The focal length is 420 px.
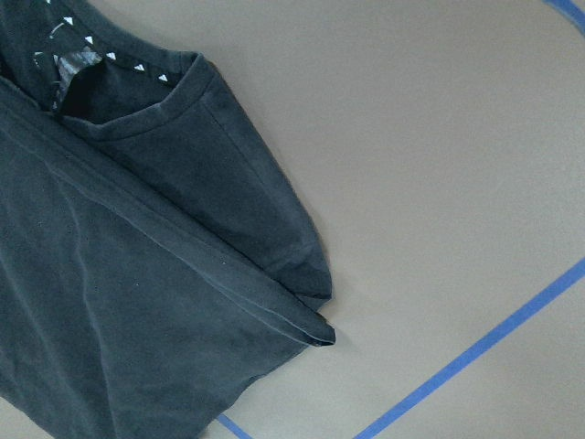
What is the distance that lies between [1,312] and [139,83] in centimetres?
25.4

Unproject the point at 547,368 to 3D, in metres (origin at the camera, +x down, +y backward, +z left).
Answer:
(0.108, -0.303, -0.182)

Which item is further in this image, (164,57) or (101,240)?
(101,240)

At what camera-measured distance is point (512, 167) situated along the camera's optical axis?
0.268 meters

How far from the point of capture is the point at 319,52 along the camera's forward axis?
0.879ft

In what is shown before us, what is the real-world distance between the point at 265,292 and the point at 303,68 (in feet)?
0.516

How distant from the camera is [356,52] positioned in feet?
0.867

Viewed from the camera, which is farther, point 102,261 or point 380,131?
point 102,261

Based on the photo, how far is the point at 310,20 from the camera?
26.3 cm

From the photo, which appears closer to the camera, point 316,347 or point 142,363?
point 316,347

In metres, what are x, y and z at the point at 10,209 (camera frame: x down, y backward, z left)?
(-0.007, -0.347, 0.233)

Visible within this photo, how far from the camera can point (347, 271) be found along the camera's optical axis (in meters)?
0.311

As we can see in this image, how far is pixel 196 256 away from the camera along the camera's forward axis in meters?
0.317

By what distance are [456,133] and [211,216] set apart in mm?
180

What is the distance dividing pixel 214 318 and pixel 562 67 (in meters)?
0.294

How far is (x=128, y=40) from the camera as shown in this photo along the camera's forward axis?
28.2 cm

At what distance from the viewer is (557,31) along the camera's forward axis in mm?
242

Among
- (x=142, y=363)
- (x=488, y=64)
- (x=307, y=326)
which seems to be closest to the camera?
(x=488, y=64)

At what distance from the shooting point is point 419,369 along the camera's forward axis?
1.059ft

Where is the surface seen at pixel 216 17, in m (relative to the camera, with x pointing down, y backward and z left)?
(-0.129, -0.272, 0.050)

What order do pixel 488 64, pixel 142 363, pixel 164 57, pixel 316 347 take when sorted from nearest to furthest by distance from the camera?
pixel 488 64, pixel 164 57, pixel 316 347, pixel 142 363

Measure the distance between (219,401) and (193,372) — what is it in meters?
0.034

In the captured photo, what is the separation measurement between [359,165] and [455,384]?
0.184 m
